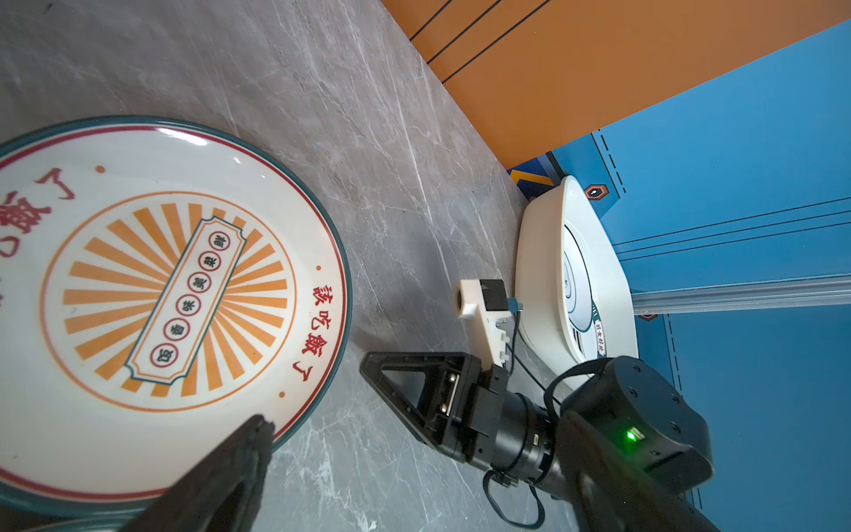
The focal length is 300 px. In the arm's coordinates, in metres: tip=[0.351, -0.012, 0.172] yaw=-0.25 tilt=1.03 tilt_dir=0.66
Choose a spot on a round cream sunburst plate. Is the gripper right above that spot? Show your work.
Round cream sunburst plate: at (175, 303)
Spot straight below the gripper: (244, 391)
Gap right in the image ≈ -0.046 m
Gap up in the image ≈ 0.051 m
Image right, in the arm's axes = (cos(yaw), sin(yaw)) = (cos(-0.25), sin(-0.25)) = (0.969, -0.247)
Image up, in the arm's axes = (-sin(yaw), cos(yaw)) = (0.247, 0.969)
Move = gap right * image right + gap up * image up = -0.046 * (0.969, -0.247) + 0.051 * (0.247, 0.969) = (-0.032, 0.061) m
Goal = tip + move = (0.351, -0.012) + (-0.032, 0.061) = (0.319, 0.049) m
Length of the move = sqrt((-0.032)^2 + 0.061^2) = 0.069 m
Lined up (within 0.02 m)? 0.069 >= 0.02, so no
